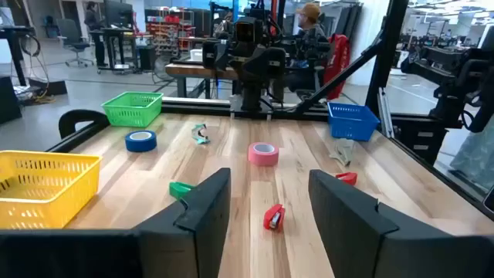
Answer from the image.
Question: Give the straight-line distance between the pink tape and the tool tip.
[a] 40 cm
[b] 10 cm
[c] 20 cm
Answer: a

